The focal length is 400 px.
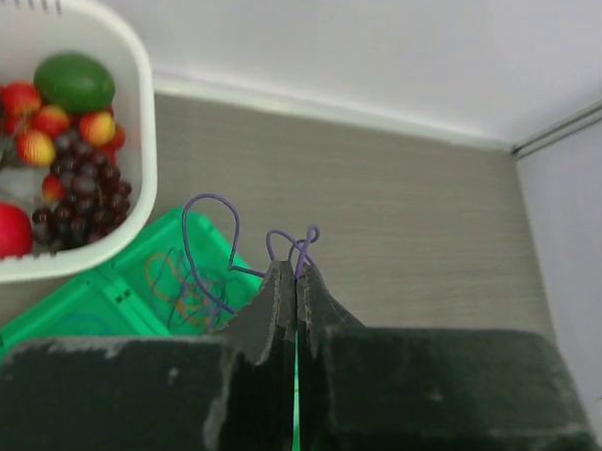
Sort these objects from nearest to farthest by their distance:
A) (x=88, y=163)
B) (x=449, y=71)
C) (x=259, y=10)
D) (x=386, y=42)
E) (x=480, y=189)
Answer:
1. (x=88, y=163)
2. (x=259, y=10)
3. (x=386, y=42)
4. (x=449, y=71)
5. (x=480, y=189)

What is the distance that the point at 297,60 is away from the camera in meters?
0.58

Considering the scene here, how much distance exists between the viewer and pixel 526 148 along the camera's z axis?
0.86m

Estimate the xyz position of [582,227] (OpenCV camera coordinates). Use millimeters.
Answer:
(549, 4, 758)

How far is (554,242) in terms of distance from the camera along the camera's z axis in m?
0.80

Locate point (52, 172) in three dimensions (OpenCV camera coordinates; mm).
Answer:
(-271, -58, 429)

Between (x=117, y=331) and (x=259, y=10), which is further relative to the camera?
(x=259, y=10)

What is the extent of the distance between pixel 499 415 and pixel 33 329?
47.1 centimetres

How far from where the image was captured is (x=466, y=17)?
0.52 m

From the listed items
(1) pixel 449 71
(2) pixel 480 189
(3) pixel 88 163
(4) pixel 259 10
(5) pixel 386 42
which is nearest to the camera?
(3) pixel 88 163

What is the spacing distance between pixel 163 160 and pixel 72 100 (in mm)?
134

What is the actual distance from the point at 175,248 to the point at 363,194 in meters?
0.32

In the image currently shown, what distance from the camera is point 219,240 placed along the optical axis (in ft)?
1.49

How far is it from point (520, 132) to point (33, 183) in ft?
2.88

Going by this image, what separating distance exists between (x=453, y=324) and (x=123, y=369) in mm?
700

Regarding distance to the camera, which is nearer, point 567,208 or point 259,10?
point 259,10

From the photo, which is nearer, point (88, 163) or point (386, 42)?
point (88, 163)

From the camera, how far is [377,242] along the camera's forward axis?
64.3 centimetres

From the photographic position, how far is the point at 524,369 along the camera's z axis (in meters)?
0.03

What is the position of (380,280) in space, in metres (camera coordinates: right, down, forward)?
(0.125, 0.087, 0.624)

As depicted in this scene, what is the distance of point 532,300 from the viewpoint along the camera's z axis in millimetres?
752

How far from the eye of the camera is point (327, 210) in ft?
2.04

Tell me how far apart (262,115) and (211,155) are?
114 mm
